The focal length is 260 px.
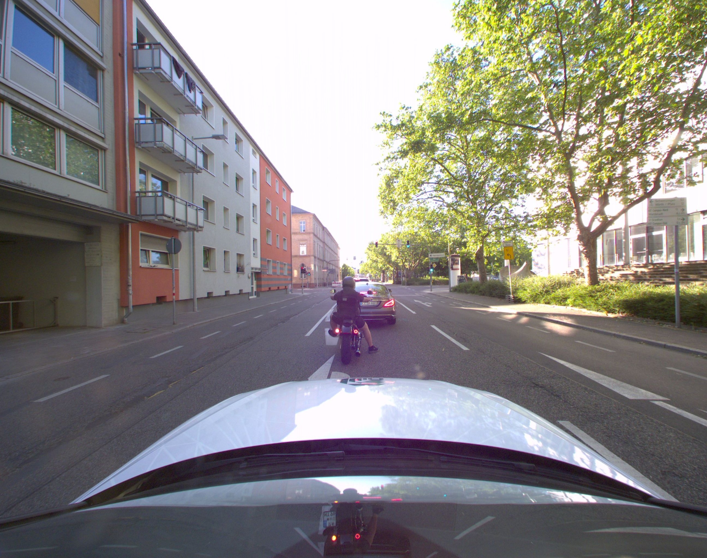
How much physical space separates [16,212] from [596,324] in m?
16.5

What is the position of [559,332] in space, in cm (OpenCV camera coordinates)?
(564, 152, 740)

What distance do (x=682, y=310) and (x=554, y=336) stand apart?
3.98 m

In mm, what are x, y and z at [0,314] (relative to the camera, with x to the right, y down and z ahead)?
(-11329, 1153, 8379)

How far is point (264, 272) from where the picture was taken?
23.0m

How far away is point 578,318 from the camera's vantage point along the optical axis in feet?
30.3

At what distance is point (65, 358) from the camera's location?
578cm

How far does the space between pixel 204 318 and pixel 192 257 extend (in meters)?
3.96

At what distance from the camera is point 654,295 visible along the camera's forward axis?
27.4ft

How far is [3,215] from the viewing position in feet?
22.5

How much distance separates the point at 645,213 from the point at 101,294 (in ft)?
54.8

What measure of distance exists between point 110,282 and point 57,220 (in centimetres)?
231

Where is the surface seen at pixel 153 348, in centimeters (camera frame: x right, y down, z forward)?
(-502, 173, 649)

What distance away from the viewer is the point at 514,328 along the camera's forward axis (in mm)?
7986

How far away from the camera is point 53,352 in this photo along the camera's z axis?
6.09m

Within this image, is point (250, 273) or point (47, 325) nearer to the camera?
point (47, 325)

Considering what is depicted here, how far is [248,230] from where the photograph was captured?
65.1 feet

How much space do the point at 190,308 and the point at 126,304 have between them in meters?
3.83

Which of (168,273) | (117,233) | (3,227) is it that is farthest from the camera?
(168,273)

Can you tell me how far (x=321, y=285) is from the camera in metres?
57.3

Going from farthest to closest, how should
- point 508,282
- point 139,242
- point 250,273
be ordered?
1. point 250,273
2. point 508,282
3. point 139,242

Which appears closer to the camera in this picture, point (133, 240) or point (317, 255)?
point (133, 240)

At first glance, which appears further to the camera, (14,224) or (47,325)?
(47,325)
